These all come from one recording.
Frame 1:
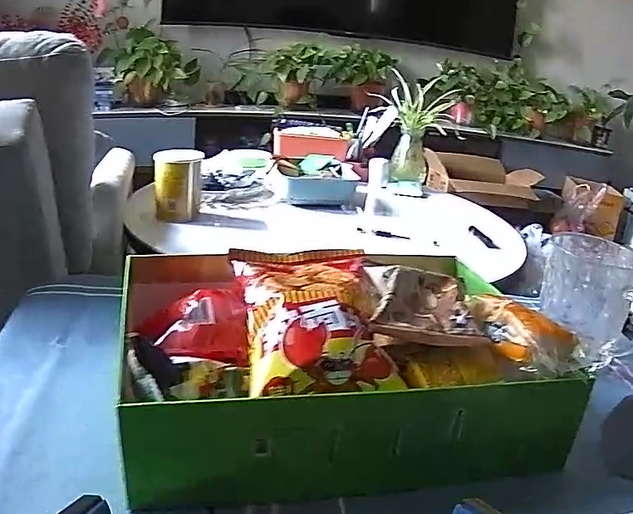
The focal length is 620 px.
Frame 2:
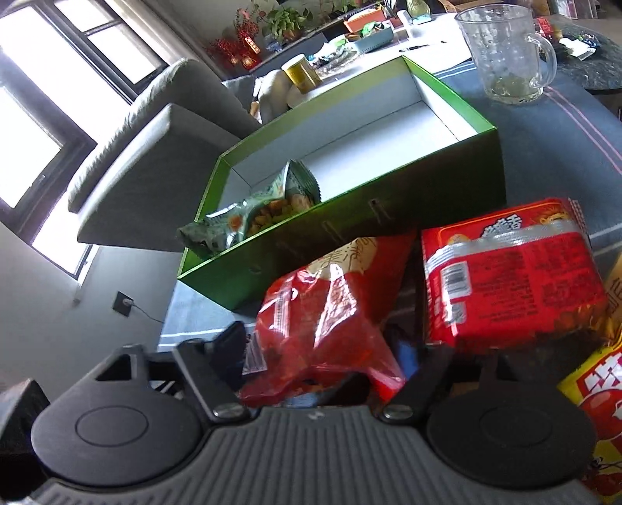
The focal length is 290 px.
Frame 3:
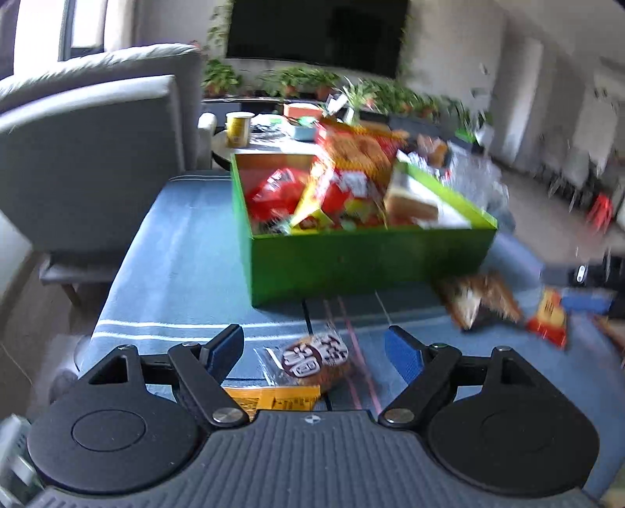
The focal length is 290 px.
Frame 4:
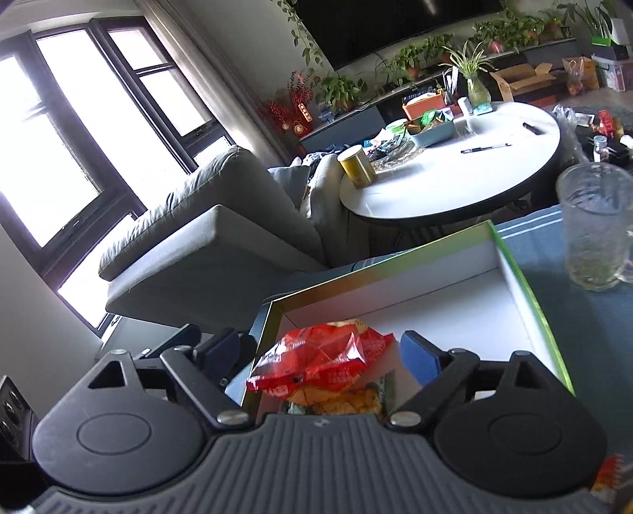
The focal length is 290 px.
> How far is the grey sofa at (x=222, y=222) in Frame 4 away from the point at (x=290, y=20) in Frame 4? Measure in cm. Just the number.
215.3
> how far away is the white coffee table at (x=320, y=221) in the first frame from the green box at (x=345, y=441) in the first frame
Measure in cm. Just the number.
81.0
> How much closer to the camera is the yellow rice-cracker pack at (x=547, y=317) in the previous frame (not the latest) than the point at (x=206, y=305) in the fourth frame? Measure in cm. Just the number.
45.9
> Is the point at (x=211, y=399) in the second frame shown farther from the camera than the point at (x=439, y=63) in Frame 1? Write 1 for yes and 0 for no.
0
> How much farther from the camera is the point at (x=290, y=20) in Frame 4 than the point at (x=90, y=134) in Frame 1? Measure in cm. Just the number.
97.5
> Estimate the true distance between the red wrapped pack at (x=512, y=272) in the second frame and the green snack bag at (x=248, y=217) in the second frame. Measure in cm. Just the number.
17.3
